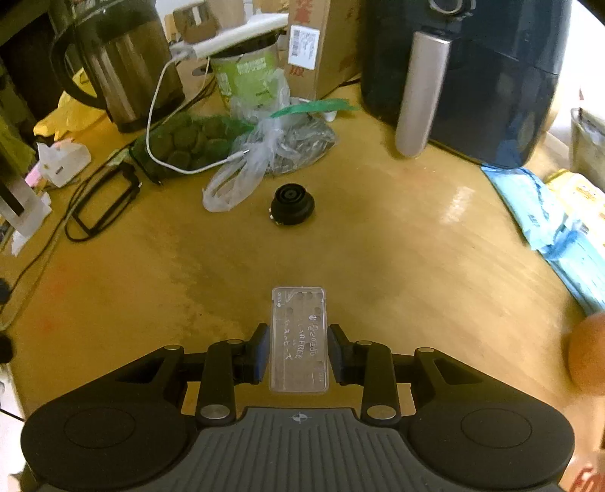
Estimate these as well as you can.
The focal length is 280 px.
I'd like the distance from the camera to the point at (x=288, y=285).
It's 23.2 cm away.
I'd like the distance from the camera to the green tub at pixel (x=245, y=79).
It's 31.8 cm away.
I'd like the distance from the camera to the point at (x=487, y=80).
It's 19.3 cm away.
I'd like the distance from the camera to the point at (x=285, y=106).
It's 31.4 cm away.
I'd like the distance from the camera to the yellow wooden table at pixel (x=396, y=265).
It's 23.2 cm away.
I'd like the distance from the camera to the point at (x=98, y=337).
It's 22.1 cm away.
